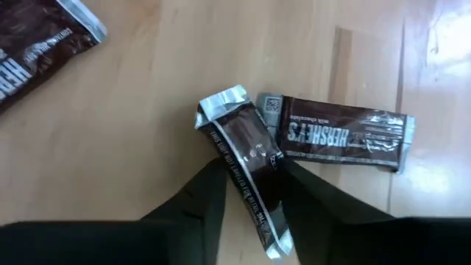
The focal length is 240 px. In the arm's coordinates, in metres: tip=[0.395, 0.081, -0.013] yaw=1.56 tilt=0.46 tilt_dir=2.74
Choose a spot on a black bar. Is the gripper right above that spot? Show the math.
Black bar: pixel (243, 159)
Going straight down, the gripper lands at: (257, 172)
Gap right in the picture: about -0.011 m
Gap up in the picture: about 0.007 m
Picture right, in the arm's axes = (cos(yaw), sin(yaw)) = (cos(1.56), sin(1.56)) = (0.011, 1.000)
Picture up, in the arm's axes = (-sin(yaw), cos(yaw)) = (-1.000, 0.011)
Move = gap right * picture right + gap up * picture up = -0.011 * (0.011, 1.000) + 0.007 * (-1.000, 0.011) = (-0.007, -0.011) m
Goal = tip + move = (0.395, 0.081) + (-0.007, -0.011) = (0.388, 0.070) m
Distance to move = sqrt((-0.007)^2 + (-0.011)^2) = 0.013 m
Lined up (within 0.02 m)? 0.013 < 0.02, so yes
